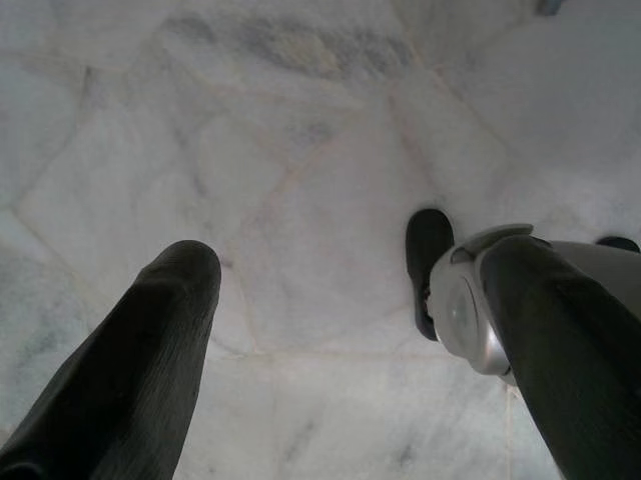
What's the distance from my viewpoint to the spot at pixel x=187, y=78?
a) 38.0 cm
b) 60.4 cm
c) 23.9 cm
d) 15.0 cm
b

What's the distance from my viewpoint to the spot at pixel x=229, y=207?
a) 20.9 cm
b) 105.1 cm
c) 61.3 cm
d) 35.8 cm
c

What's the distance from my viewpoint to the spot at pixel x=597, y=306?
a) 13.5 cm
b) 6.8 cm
b

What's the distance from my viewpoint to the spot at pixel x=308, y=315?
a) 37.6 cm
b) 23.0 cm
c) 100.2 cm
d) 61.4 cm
d

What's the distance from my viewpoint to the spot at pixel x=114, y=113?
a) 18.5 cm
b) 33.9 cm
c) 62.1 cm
c

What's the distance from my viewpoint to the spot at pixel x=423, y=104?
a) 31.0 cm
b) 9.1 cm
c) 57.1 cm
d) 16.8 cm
c

